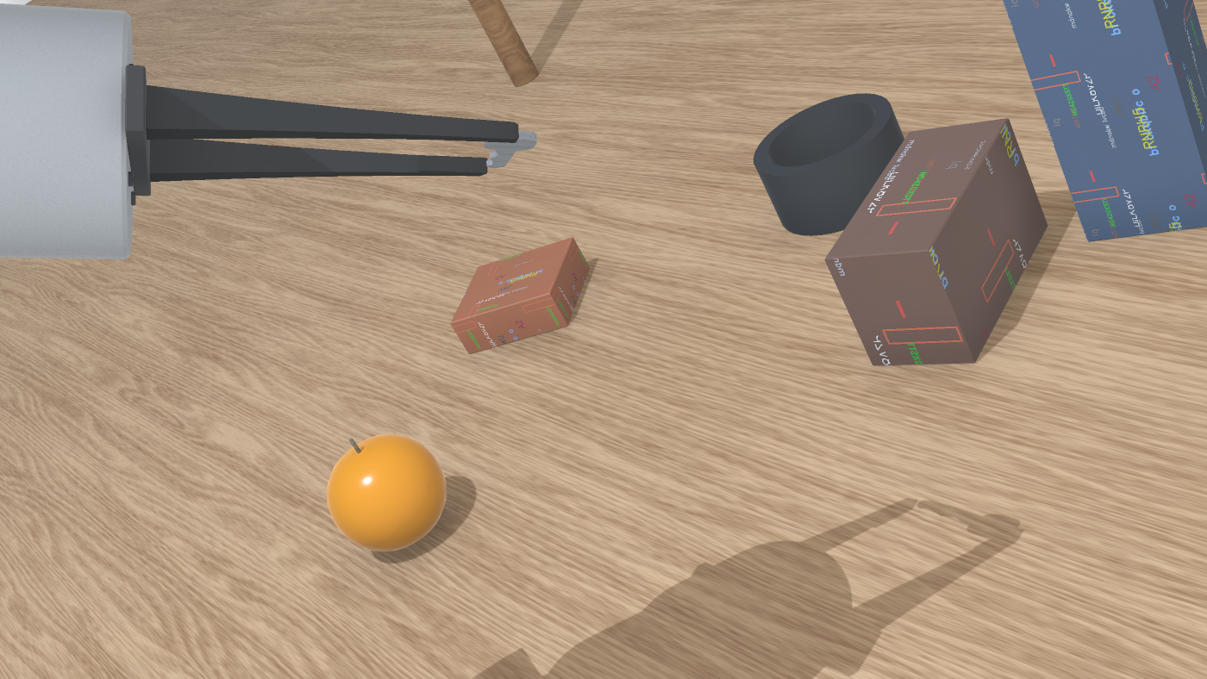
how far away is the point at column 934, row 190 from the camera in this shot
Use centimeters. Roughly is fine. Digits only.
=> 82
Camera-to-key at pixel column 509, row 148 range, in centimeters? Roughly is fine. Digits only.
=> 55
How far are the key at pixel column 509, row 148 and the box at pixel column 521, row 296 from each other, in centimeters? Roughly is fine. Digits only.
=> 50
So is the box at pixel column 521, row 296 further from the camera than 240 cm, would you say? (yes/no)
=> No.
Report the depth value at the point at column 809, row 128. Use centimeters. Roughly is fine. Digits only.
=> 104
